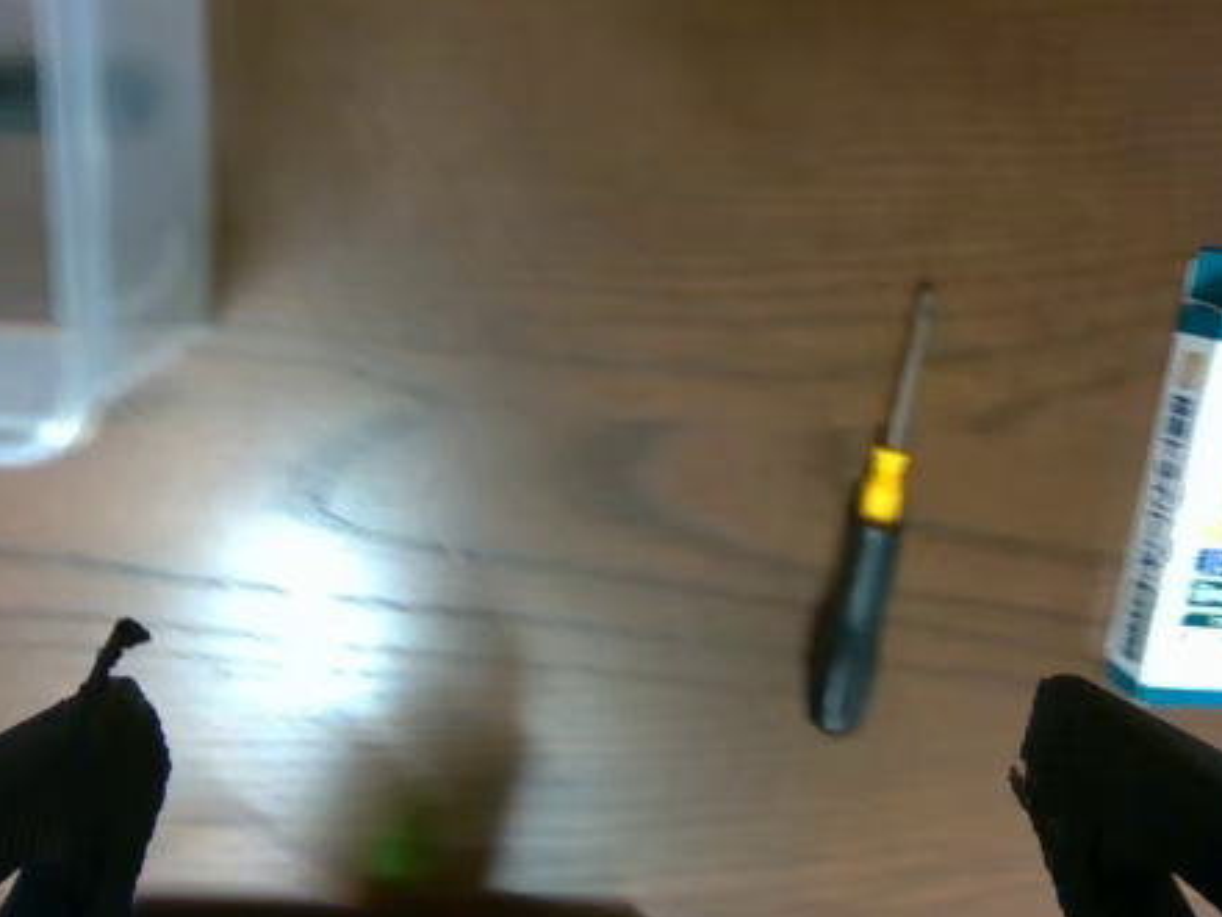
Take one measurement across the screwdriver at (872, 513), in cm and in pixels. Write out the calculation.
True span ≈ 14.7 cm
Edges: (829, 731), (918, 288)
Apparent span = sqrt((918 - 829)^2 + (731 - 288)^2) = 452 px
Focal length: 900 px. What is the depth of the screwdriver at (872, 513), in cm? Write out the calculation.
Depth = focal length * true span / apparent span = 900 * 14.7 / 452 = 29.3 cm
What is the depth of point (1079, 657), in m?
0.31
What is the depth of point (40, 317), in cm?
27.9
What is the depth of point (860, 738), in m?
0.32
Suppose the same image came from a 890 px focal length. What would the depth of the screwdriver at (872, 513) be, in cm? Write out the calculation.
Depth = focal length * true span / apparent span = 890 * 14.7 / 452 = 28.9 cm
